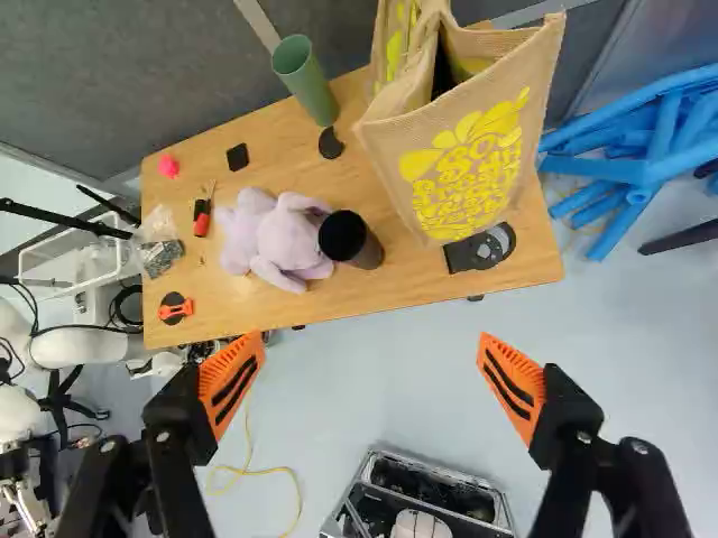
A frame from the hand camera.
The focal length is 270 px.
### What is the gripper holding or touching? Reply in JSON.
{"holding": null, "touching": null}

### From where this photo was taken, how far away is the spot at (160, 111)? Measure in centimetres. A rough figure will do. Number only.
75

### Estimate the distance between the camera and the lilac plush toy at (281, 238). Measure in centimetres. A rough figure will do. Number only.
49

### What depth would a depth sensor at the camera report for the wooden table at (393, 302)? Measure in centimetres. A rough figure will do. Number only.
59

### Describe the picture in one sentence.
An open gripper with orange fingertips faces a wooden table holding a lilac plush toy, a green cup, a black cup, a tan bag with yellow print and several small items.

